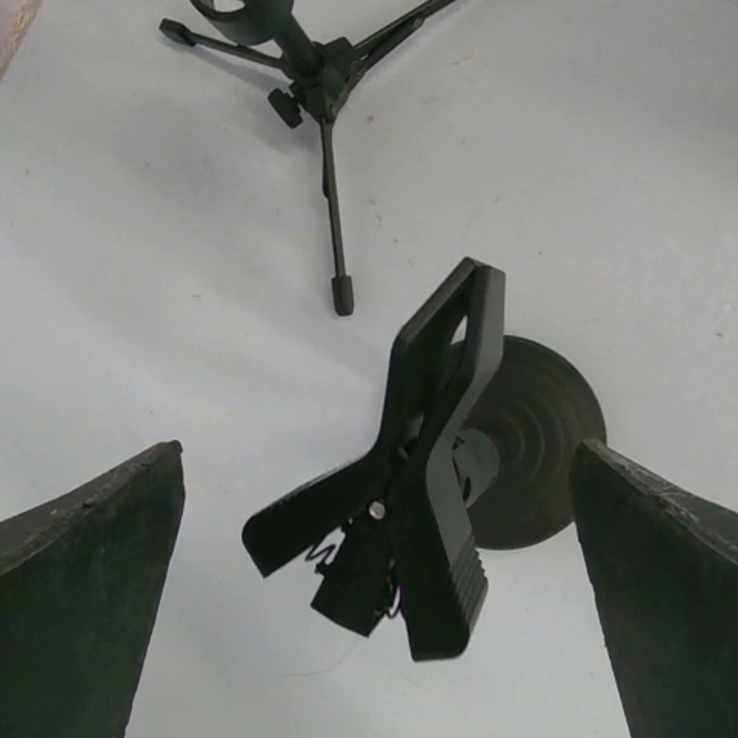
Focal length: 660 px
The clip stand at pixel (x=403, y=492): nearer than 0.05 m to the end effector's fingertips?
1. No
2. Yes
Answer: 2.
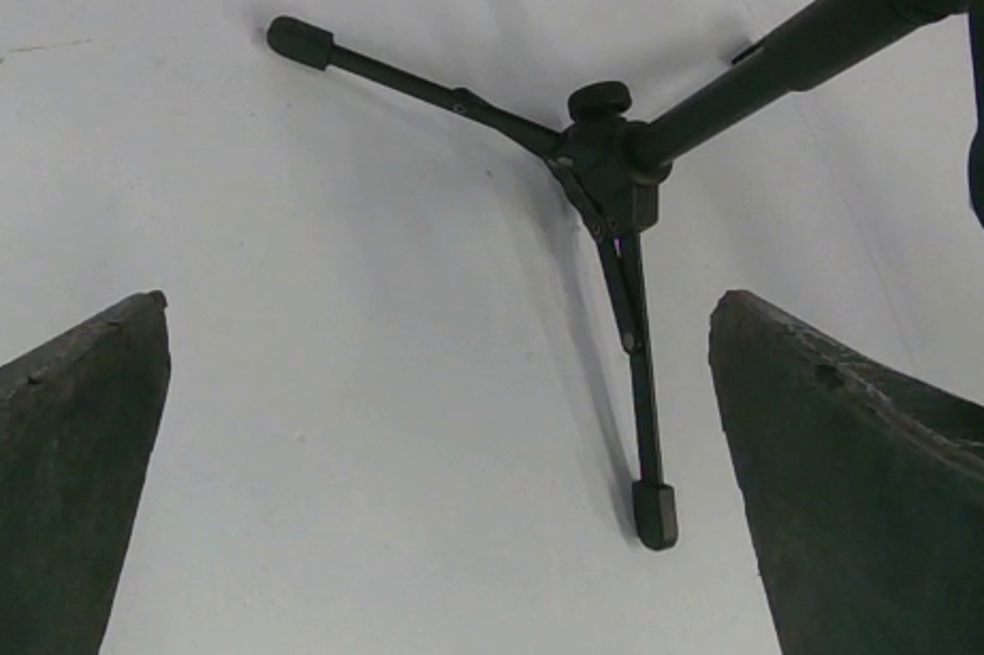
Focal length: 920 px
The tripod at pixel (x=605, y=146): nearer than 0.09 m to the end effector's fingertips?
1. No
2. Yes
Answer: 1.
